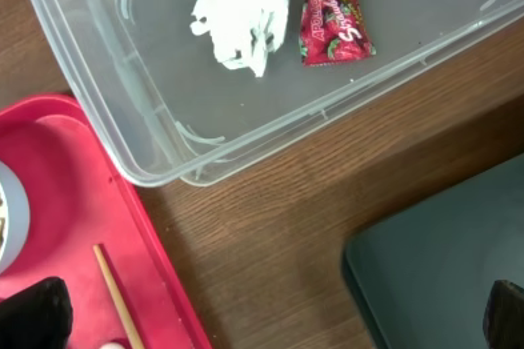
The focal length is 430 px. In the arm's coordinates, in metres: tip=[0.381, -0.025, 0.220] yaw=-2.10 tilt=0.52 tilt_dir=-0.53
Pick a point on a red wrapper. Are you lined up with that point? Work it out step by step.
Red wrapper: at (336, 43)
Going straight down, the gripper lands at: (278, 215)
Gap right in the image ≈ 0.041 m
Gap up in the image ≈ 0.124 m
Image right, in the arm's axes = (cos(yaw), sin(yaw)) = (cos(-2.10), sin(-2.10)) = (-0.505, -0.863)
Image up, in the arm's axes = (-sin(yaw), cos(yaw)) = (0.863, -0.505)
Move = gap right × image right + gap up × image up = 0.041 × (-0.505, -0.863) + 0.124 × (0.863, -0.505) = (0.086, -0.098) m
New position = tip + move = (0.381, -0.025) + (0.086, -0.098) = (0.467, -0.123) m
Distance to move = √(0.086² + (-0.098)²) = 0.130 m
Lined up (within 0.02 m)? 0.130 ≥ 0.02, so no
